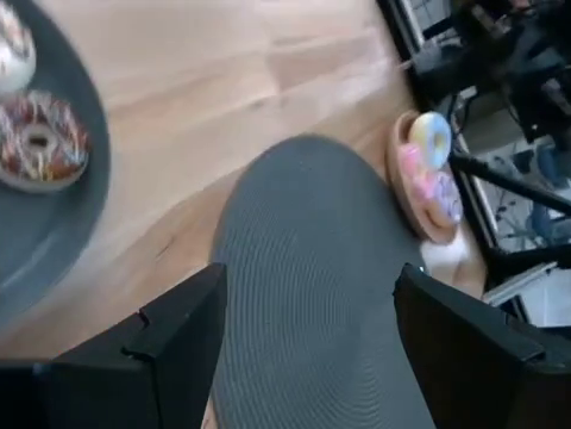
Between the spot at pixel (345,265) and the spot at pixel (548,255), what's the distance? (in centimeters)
The distance is about 50.1 cm.
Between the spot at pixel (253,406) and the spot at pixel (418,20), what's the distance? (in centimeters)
The distance is about 72.8 cm.
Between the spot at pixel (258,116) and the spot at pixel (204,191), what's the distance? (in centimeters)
The distance is about 10.3 cm.
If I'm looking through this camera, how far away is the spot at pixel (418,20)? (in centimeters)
It's 72.4 cm away.
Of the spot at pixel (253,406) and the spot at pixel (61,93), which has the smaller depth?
I'd say the spot at pixel (61,93).
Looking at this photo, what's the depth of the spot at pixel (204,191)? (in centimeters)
Approximately 28.0 cm.
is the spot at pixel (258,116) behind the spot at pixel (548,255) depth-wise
no
